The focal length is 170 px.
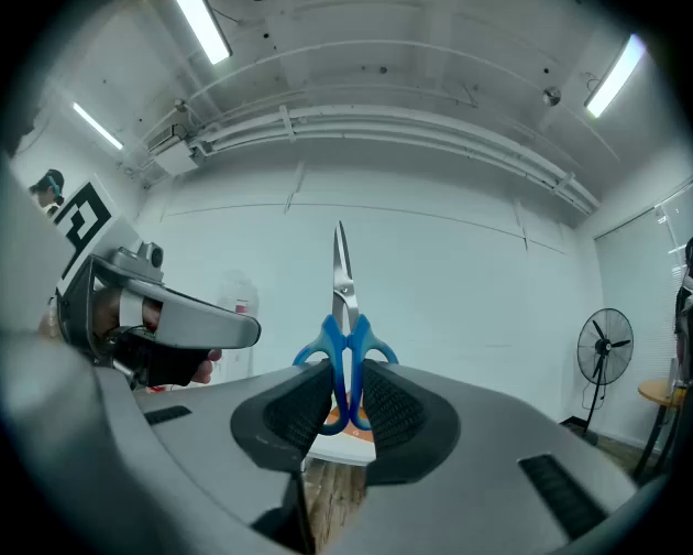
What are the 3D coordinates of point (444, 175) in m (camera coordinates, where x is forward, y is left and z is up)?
(1.456, -1.050, 1.086)

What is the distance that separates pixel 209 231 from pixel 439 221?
2.386 meters

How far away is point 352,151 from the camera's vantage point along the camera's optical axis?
163.8 centimetres

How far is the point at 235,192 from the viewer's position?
1639mm

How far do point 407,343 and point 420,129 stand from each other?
174.6 cm

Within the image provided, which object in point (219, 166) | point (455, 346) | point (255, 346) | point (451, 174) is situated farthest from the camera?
point (219, 166)

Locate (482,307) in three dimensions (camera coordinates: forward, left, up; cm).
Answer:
(110.6, -109.0, -24.4)

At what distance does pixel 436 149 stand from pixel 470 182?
1.972ft

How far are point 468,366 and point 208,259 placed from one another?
2559 mm

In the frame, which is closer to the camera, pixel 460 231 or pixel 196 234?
pixel 460 231

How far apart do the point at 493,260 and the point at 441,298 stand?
0.651m

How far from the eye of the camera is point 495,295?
111.2 cm

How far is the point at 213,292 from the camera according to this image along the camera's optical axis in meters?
1.342

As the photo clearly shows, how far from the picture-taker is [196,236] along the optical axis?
5.069 feet

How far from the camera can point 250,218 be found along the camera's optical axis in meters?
1.508

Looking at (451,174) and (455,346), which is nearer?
(455,346)

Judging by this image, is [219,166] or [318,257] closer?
[318,257]

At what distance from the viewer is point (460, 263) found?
3.991 feet

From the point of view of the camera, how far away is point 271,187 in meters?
1.586

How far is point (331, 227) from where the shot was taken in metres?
1.393

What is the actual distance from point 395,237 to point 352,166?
939 mm

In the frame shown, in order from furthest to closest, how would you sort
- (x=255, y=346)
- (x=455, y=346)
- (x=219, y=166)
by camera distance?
1. (x=219, y=166)
2. (x=255, y=346)
3. (x=455, y=346)

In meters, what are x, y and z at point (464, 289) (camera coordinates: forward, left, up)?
(1.163, -0.944, -0.093)
